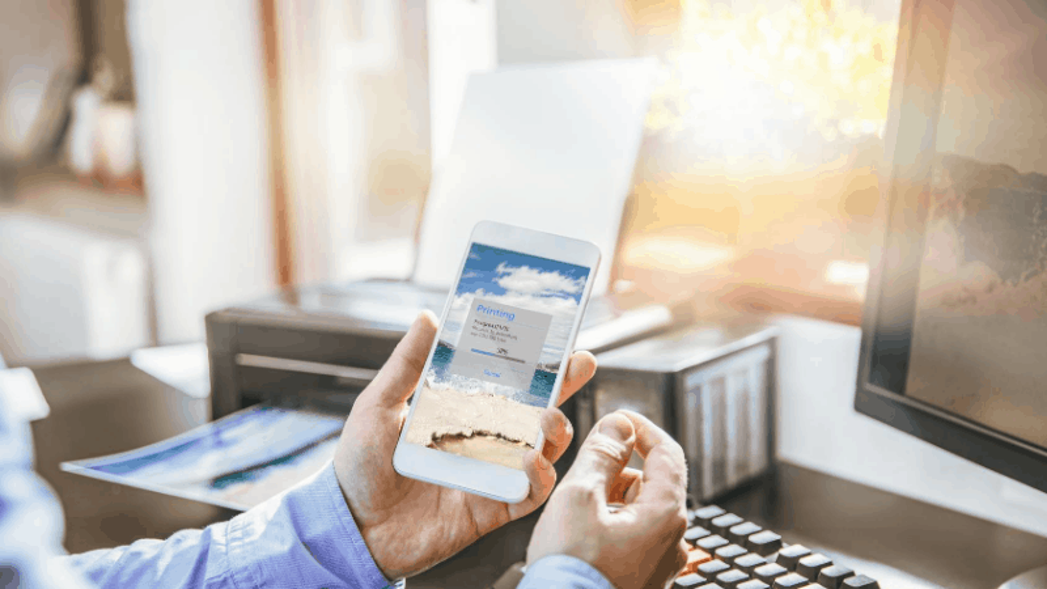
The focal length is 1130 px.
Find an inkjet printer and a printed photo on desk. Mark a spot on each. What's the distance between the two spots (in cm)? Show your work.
Inkjet printer: at (355, 340), depth ≈ 78.6 cm
Printed photo on desk: at (227, 458), depth ≈ 76.1 cm
Gap in the image plane ≈ 11.4 cm
Depth gap = 78.6 - 76.1 = 2.5 cm
Total distance = sqrt(gap in the image plane^2 + depth gap^2) = sqrt(11.4^2 + 2.5^2) = 11.7 cm
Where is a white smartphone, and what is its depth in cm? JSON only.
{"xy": [497, 360], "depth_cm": 60.5}
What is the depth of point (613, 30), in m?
0.911
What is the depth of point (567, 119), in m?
0.853
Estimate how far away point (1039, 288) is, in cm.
54.9
